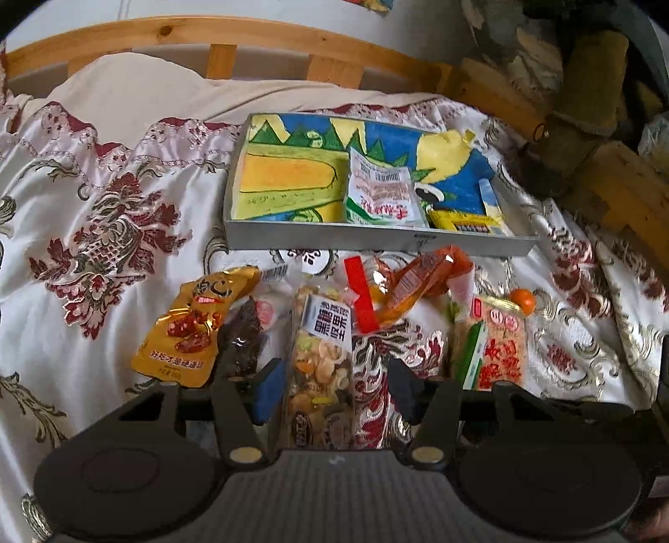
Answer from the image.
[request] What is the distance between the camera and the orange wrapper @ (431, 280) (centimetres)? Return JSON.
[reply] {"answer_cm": 23}
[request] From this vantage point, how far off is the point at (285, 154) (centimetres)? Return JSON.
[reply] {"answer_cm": 38}
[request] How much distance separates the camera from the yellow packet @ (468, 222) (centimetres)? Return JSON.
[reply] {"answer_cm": 34}
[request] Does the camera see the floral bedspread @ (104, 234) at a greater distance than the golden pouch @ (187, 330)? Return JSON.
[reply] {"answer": true}
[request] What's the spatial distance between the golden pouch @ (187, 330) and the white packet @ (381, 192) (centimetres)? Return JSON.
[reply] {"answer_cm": 26}
